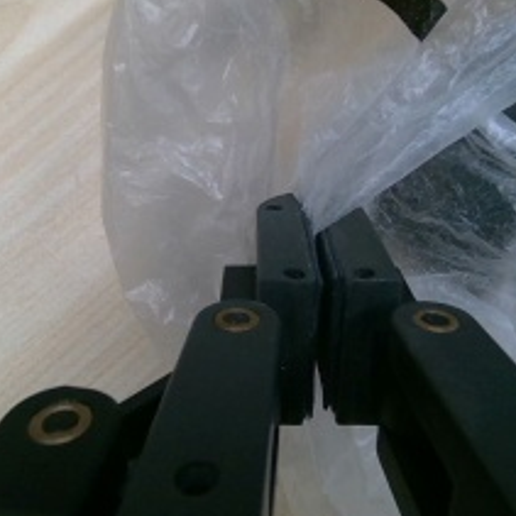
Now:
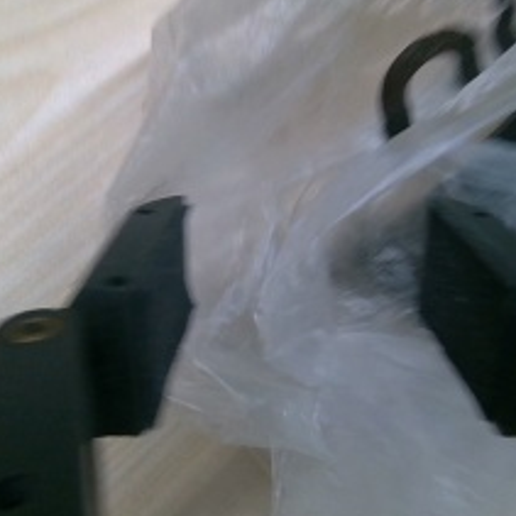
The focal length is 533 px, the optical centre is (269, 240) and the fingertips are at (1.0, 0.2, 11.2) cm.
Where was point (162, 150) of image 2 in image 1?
[138, 76]
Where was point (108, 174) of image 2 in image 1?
[87, 106]
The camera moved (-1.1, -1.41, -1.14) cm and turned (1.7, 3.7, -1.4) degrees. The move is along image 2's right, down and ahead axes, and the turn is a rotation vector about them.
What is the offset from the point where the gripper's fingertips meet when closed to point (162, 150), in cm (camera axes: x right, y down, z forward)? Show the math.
In image 1: (138, 76)
Lens distortion: small
Corrected for the turn = (138, 76) rotated by (-1.7, -3.7, 1.4) degrees = (106, 87)
Parallax in y = 87 - 150 = -63 px
Pixels from centre = 87 - 240 = -153 px
Depth = (focal length × move down - pixels from centre × move ahead) / parallax = (533 × (-1.41) - (-153) × (-1.14)) / (-63) = (-751.53 - 174.42) / (-63) = -925.95 / (-63) = 14.7 cm
Right of the camera = (x - centre x) × depth / focal length = (162 - 269) × 14.7 / 533 = -3.0 cm
Down from the camera = (y - centre y) × depth / focal length = (150 - 240) × 14.7 / 533 = -2.5 cm
Offset = (right, down, depth) - fingertips = (-3.0, -2.5, 14.7) - (1.0, 0.2, 11.2) = (-4.0, -2.7, 3.5) cm
Would closing now pinch that exact spot? no
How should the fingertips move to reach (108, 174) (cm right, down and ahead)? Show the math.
In image 1: (87, 106)
Lens distortion: small
Corrected for the turn = (87, 106) rotated by (-1.7, -3.7, 1.4) degrees = (52, 115)
Parallax in y = 115 - 174 = -59 px
Pixels from centre = 115 - 240 = -125 px
Depth = (focal length × move down - pixels from centre × move ahead) / parallax = (533 × (-1.41) - (-125) × (-1.14)) / (-59) = (-751.53 - 142.5) / (-59) = -894.03 / (-59) = 15.2 cm
Right of the camera = (x - centre x) × depth / focal length = (108 - 269) × 15.2 / 533 = -4.6 cm
Down from the camera = (y - centre y) × depth / focal length = (174 - 240) × 15.2 / 533 = -1.9 cm
Offset = (right, down, depth) - fingertips = (-4.6, -1.9, 15.2) - (1.0, 0.2, 11.2) = (-5.6, -2.1, 4.0) cm
Would closing now pinch that exact spot? no
